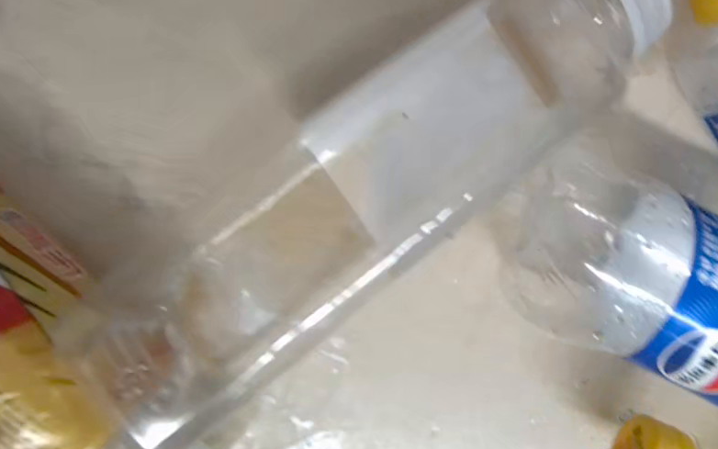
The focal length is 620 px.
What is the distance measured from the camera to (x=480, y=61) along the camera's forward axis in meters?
0.166

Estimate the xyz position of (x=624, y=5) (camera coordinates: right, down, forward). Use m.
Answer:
(0.080, -0.062, 0.169)

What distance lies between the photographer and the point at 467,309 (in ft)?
0.767

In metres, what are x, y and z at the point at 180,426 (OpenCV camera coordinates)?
(-0.046, 0.050, 0.192)

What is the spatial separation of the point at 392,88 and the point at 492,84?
1.10 inches

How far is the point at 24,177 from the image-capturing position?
23.6cm

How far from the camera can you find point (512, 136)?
0.169 metres

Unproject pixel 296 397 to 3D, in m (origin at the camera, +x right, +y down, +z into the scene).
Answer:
(-0.020, 0.056, 0.240)

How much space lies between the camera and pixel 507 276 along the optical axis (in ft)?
0.760

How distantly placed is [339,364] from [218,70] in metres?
0.108

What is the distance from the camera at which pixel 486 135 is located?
16.8 cm

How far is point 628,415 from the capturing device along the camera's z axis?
0.772 feet

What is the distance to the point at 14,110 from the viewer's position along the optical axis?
0.766ft

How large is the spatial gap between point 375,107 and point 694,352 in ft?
0.386

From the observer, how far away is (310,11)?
22.5cm
